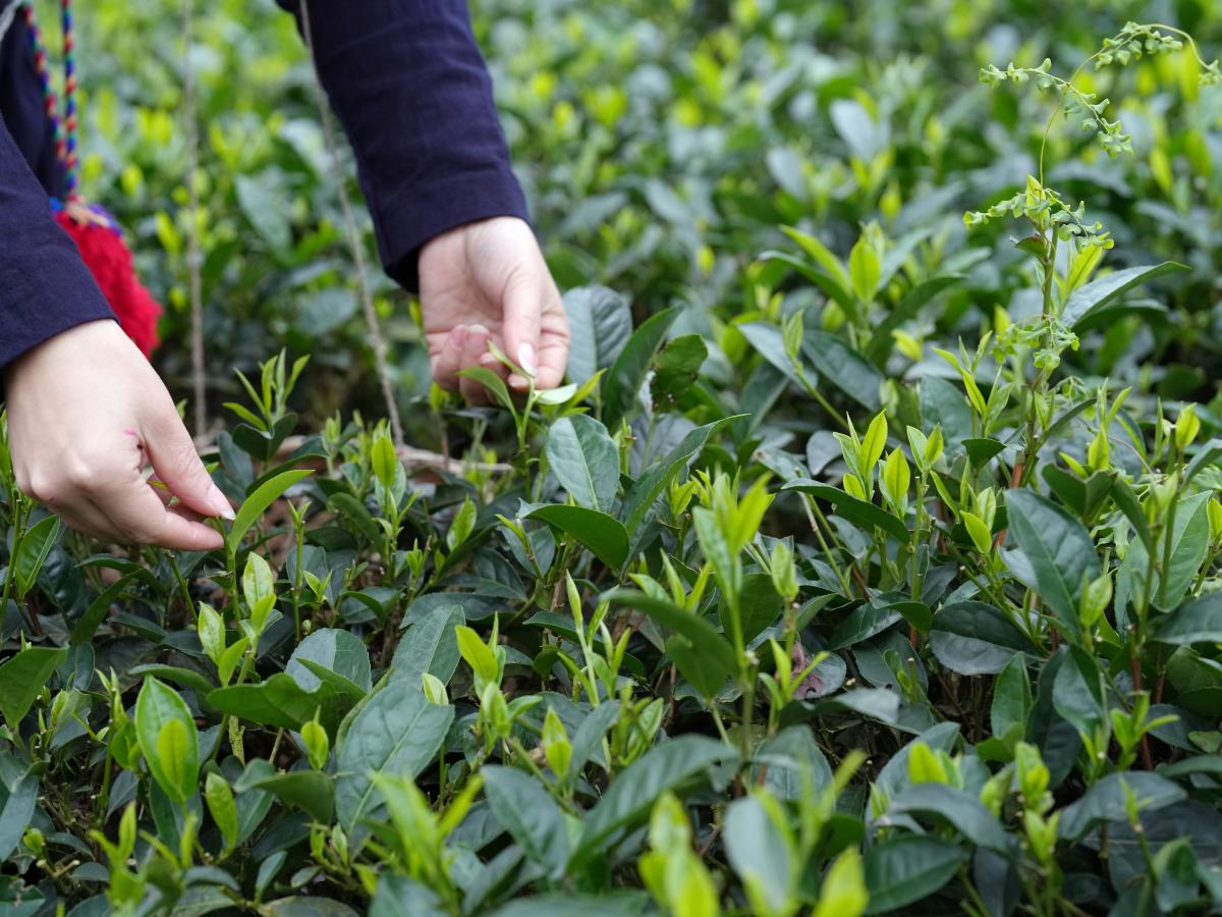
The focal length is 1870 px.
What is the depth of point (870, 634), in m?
0.84
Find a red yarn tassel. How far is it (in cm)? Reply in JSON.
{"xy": [114, 273], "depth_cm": 110.9}
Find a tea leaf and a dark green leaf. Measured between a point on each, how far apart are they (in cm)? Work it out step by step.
Tea leaf: at (386, 746), depth ≈ 77.3 cm
Dark green leaf: at (650, 785), depth ≈ 70.3 cm
Difference across the image ≈ 10.8 cm
Depth difference = 77.3 - 70.3 = 7.0 cm
Total distance = sqrt(difference across the image^2 + depth difference^2) = sqrt(10.8^2 + 7.0^2) = 12.9 cm
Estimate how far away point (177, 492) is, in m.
0.83
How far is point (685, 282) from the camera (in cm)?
132.2
